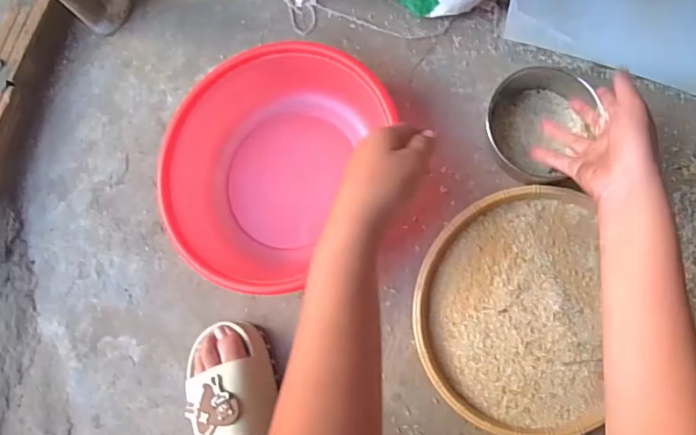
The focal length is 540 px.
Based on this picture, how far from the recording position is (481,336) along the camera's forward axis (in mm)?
547

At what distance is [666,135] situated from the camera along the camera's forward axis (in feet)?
1.782

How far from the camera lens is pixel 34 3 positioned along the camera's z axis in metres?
0.686

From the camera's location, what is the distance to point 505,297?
0.547 m

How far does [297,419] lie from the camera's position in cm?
31.7

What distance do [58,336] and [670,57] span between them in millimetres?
839

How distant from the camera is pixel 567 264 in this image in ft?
1.777

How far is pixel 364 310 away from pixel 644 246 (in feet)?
0.630

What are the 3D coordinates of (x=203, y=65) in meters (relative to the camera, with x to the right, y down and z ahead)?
(-0.193, -0.197, 0.667)

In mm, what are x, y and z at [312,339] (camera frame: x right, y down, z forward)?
(-24, 77, 344)

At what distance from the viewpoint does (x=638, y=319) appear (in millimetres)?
308

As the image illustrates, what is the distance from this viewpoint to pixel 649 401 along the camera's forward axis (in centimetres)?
28.4

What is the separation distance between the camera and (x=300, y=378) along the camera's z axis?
1.096 ft

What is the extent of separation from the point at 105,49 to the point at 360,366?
629 mm

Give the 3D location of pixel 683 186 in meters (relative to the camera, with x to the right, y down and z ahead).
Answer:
(0.378, -0.046, 0.533)
